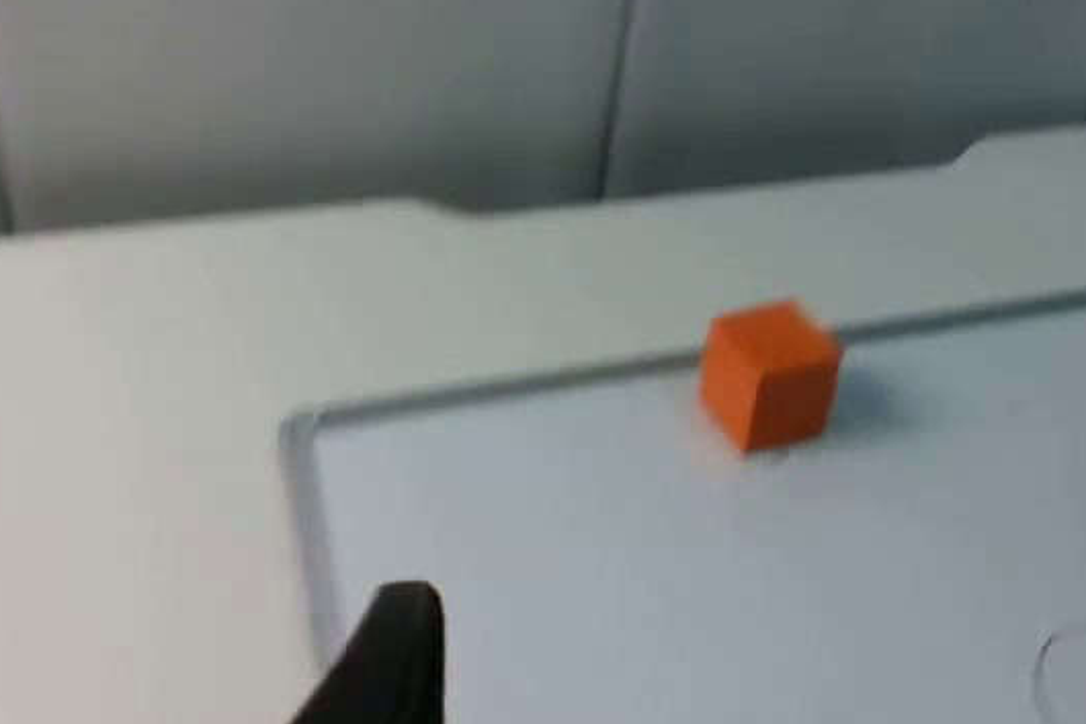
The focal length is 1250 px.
Which way should the solid red-orange cube near (769,376) slide to reach the nearer side edge of the photo, left or right? Answer: right
If the image were rotated by two quarter turns, would the solid red-orange cube near (769,376) sit on the left or right? Answer: left
